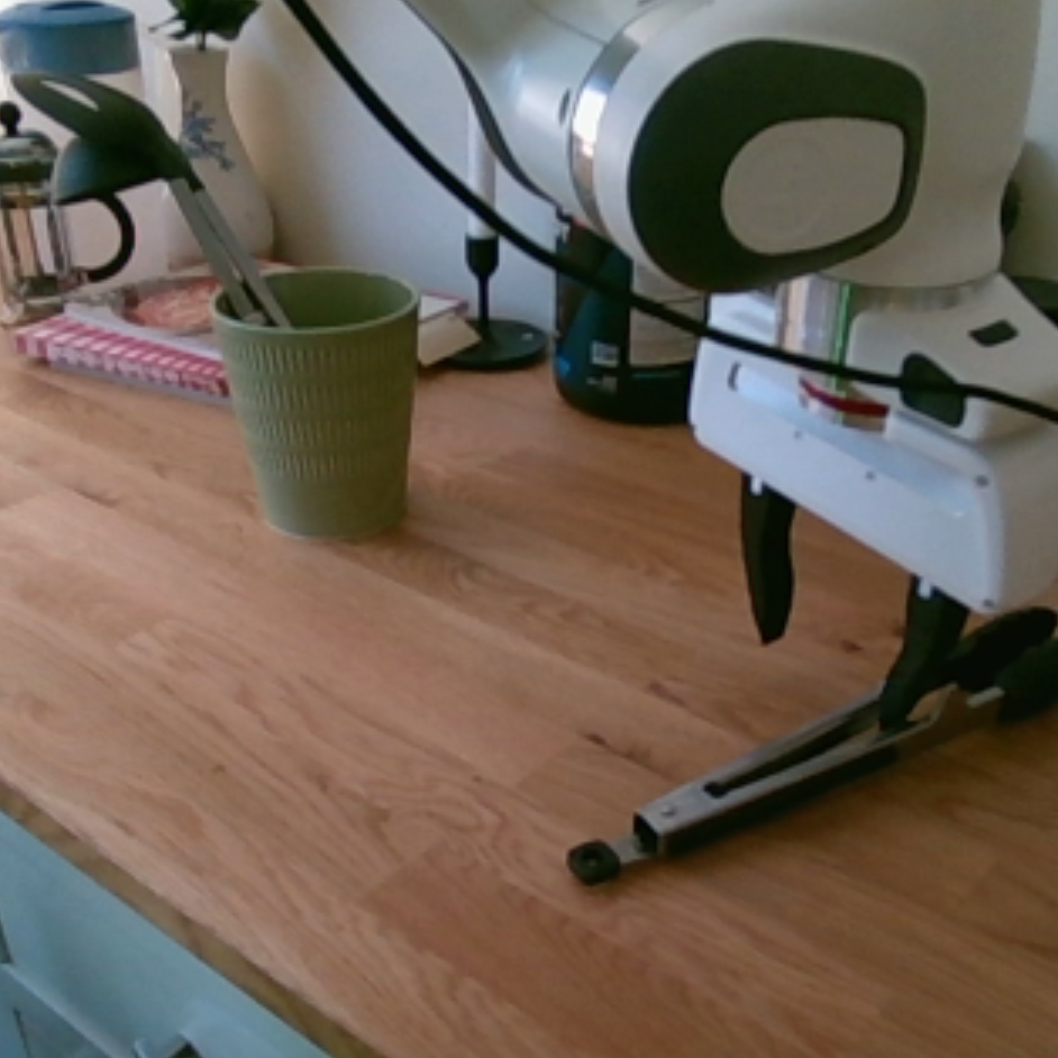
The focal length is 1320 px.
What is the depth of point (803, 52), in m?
0.429
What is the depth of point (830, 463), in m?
0.583
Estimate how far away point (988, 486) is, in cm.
50.2
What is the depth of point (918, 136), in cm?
45.3
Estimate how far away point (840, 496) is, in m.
0.584
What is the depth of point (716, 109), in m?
0.423
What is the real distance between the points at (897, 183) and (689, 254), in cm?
7.8
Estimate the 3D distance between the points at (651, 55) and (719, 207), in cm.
5.5
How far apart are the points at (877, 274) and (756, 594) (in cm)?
21.0
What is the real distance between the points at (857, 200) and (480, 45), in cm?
16.3
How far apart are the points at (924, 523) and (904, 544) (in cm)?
1.6
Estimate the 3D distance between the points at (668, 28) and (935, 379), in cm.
16.0
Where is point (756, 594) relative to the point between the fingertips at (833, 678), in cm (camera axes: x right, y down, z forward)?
-3.7, -4.2, 1.2
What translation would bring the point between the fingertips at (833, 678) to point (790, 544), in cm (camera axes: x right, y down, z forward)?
-2.3, -6.7, -0.5
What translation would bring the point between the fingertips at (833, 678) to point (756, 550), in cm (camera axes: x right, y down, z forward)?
-3.9, -6.4, 0.0
